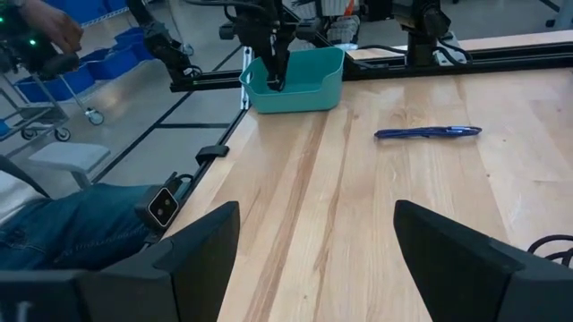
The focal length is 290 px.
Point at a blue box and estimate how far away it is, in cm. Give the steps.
Position in the image: (110, 63)
Edge pixels: (90, 72), (132, 50)
Apparent size = sqrt((132 - 90)**2 + (72 - 50)**2) = 47 px
True size ~ 44.9 cm
Depth = focal length * true size / apparent size = 290 * 44.9 / 47 = 277.0 cm
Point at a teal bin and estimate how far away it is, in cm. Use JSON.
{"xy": [309, 94], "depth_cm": 53.1}
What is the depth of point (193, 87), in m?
0.763
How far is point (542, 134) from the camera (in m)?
0.397
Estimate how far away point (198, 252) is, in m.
0.069
